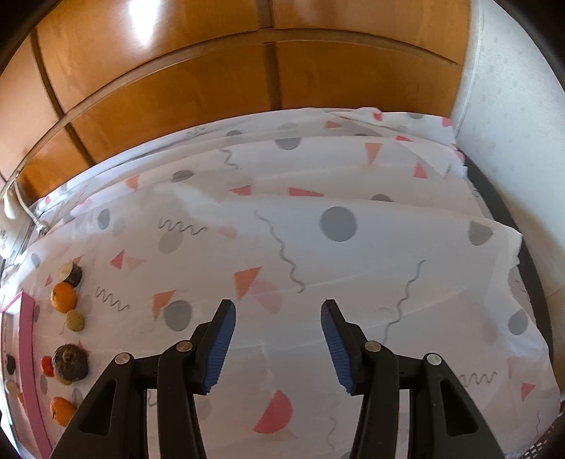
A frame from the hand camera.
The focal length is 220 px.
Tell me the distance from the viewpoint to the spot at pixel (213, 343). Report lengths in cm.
8.0 centimeters, roughly.
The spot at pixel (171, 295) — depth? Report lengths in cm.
Maybe 18.6 centimeters.
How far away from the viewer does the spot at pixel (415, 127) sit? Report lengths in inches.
9.3 inches, roughly.
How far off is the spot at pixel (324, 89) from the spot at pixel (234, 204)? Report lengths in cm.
That's roughly 25.4 centimeters.
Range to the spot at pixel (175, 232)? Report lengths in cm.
It's roughly 22.6 centimeters from the lens.
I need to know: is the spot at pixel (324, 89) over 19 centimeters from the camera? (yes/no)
Yes
